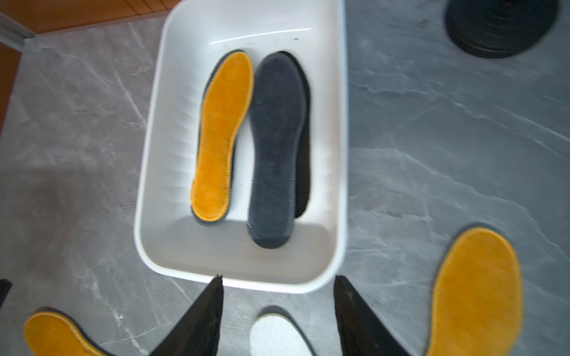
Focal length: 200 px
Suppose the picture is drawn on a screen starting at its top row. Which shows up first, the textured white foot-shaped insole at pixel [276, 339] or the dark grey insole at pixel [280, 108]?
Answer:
The dark grey insole.
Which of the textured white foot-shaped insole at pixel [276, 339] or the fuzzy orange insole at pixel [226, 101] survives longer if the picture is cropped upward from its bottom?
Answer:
The fuzzy orange insole.
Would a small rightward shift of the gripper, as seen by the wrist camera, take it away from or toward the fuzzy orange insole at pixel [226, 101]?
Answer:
Away from.
